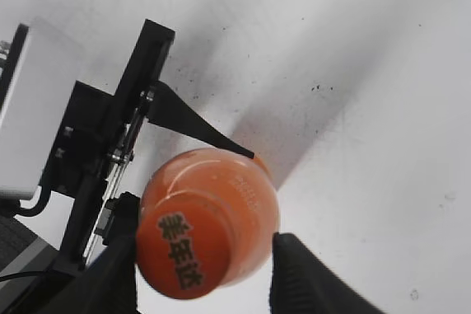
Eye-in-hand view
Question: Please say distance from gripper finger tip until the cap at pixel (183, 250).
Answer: 0.3 in

